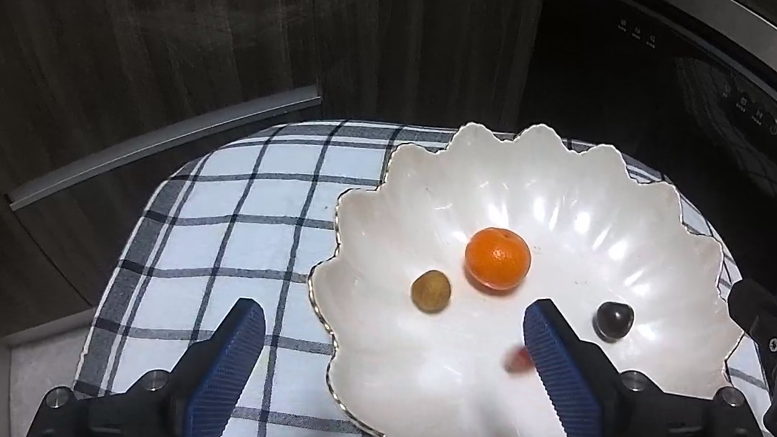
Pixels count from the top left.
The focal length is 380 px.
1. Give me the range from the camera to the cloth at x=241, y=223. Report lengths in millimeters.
306 mm
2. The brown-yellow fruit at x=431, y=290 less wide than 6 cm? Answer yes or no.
yes
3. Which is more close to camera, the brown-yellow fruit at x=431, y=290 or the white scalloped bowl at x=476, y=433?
the white scalloped bowl
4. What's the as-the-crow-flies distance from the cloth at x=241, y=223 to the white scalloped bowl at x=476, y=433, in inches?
9.5 in
